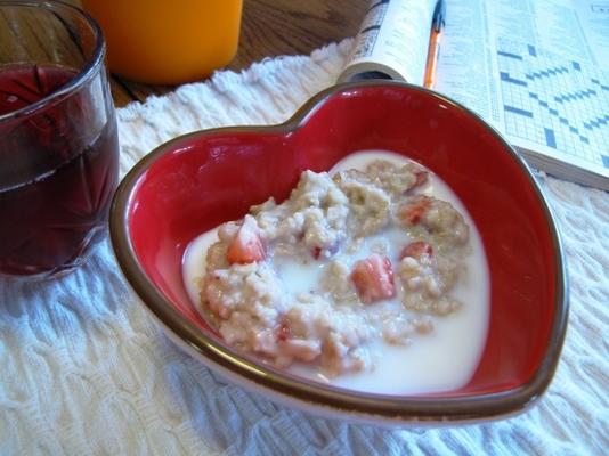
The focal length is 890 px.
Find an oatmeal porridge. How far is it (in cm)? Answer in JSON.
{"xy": [351, 276], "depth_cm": 31.4}
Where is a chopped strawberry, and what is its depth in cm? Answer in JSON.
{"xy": [373, 278], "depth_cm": 31.2}
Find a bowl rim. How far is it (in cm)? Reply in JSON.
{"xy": [315, 389], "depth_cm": 25.5}
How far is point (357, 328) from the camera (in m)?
0.296
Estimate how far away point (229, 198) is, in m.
0.346
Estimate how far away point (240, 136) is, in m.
0.337
